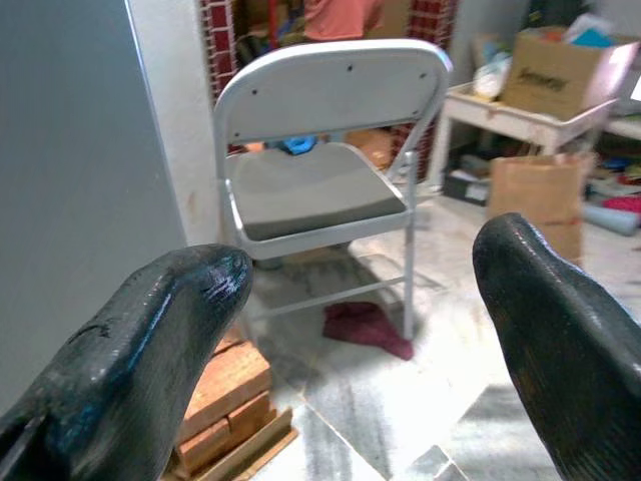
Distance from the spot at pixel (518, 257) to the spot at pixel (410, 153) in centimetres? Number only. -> 86.9
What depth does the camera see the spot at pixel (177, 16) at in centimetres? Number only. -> 87.3
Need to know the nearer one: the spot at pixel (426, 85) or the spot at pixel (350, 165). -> spot at pixel (426, 85)
